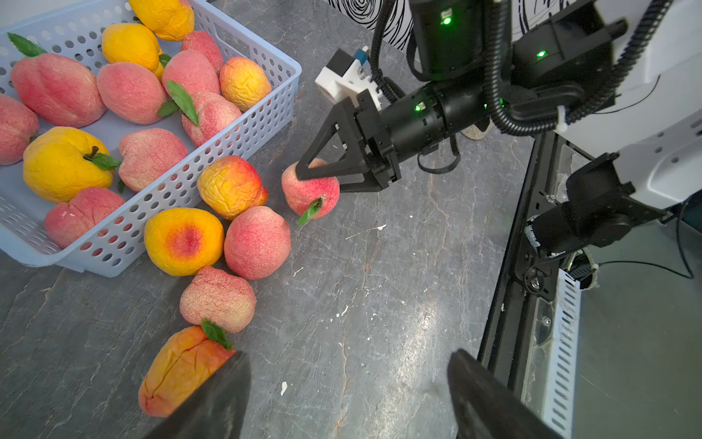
1. Which side of the pink peach seen at (312, 191) is the orange peach seen at (179, 370) on in the image, left or right?
(a) left
(b) right
(a) left
2. Considering only the vertical axis of the image, is the orange peach seen at (179, 370) down or up from the pink peach seen at (312, 191)?
(a) up
(b) down
(b) down
